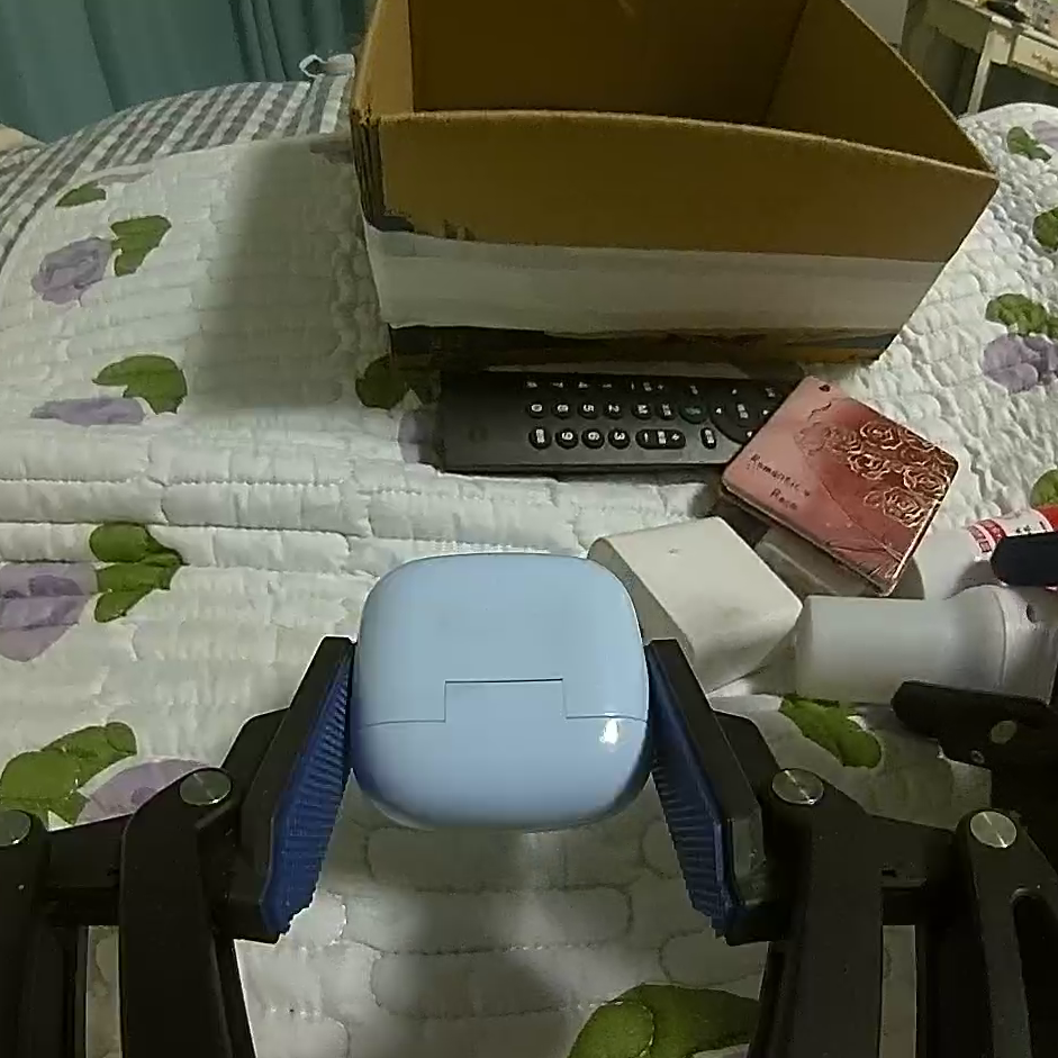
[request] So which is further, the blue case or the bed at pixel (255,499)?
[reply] the bed
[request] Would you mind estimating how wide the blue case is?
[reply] 1.7 inches
